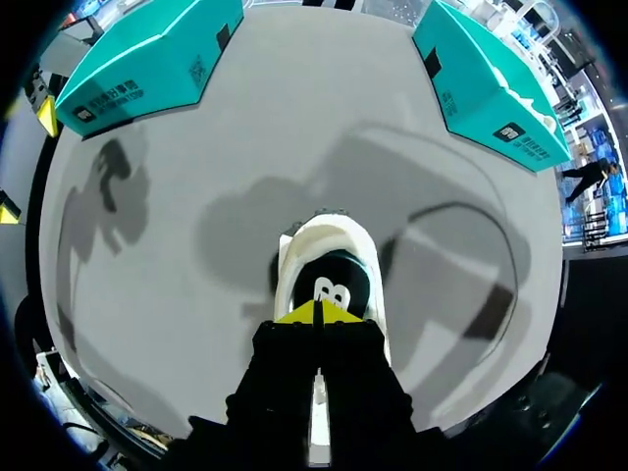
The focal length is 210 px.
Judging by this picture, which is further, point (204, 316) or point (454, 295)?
point (454, 295)

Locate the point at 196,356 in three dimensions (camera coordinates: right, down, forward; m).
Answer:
(-0.159, 0.171, 0.198)

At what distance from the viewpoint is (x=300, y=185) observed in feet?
0.782

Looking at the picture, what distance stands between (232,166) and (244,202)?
0.166ft

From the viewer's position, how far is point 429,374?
0.746 feet

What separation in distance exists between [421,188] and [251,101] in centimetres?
26.4

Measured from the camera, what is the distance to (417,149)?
10.30 inches

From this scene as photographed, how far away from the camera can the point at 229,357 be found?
8.04 inches

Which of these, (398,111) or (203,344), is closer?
(203,344)

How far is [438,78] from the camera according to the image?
0.855ft

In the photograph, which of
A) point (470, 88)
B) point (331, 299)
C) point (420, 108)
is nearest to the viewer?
point (331, 299)

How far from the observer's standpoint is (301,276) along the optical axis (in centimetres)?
14.6

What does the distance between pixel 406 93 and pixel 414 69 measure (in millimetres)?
92

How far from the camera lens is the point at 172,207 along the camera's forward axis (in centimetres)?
21.8

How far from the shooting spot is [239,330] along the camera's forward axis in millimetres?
211

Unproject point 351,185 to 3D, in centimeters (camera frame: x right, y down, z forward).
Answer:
(4.0, -4.8, 24.5)

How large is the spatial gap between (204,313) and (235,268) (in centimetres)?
7.3

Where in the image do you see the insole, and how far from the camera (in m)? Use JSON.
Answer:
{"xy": [331, 285], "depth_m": 0.150}
